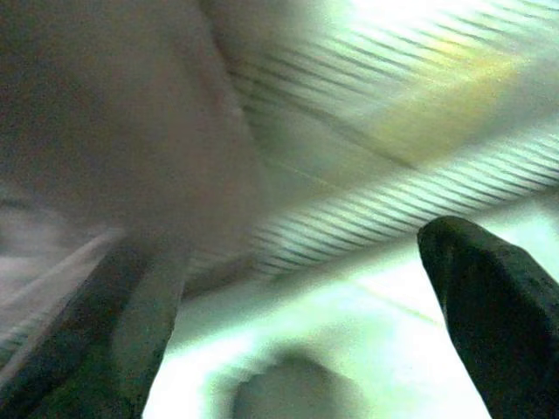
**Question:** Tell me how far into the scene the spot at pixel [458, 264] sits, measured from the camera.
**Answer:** 8.2 cm

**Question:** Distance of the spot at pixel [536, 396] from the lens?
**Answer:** 5.9 cm

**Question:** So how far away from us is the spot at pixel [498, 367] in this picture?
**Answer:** 6.7 cm

